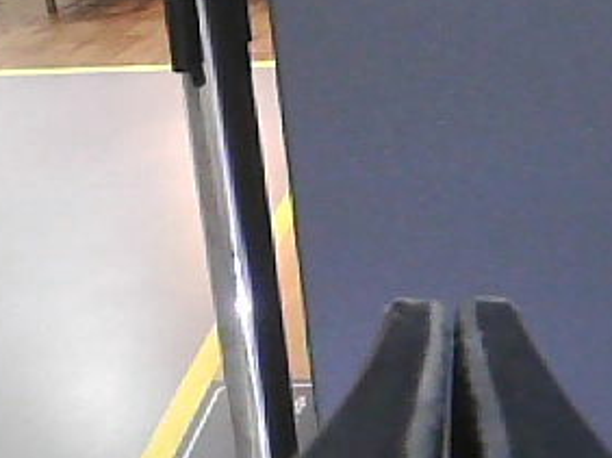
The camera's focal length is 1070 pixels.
nearer the camera, the spot at pixel x=456, y=172 or the spot at pixel x=146, y=443:
spot at pixel x=456, y=172
the spot at pixel x=27, y=198 camera depth (inches):
111.7
the spot at pixel x=539, y=179 depth from viewpoint (inches):
19.2
the spot at pixel x=311, y=237 distance from lens (inches):
20.4
larger camera distance the spot at pixel x=285, y=14 or the spot at pixel x=196, y=354:
spot at pixel x=196, y=354
point-to-point distance the spot at pixel x=311, y=237–the spot at pixel x=456, y=172 (inches):
3.0
